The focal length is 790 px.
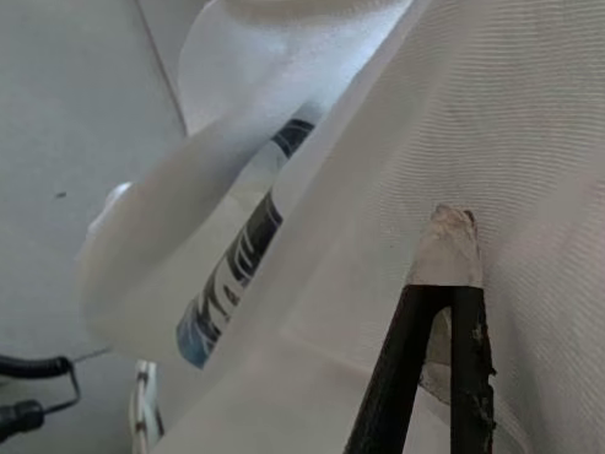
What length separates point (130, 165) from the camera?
1004 millimetres

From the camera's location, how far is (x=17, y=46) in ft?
3.338

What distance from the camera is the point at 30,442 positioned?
83.8 centimetres

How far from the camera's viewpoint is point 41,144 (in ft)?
3.216

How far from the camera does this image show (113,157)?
1000 mm

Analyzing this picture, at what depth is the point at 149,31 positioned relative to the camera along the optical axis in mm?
1082
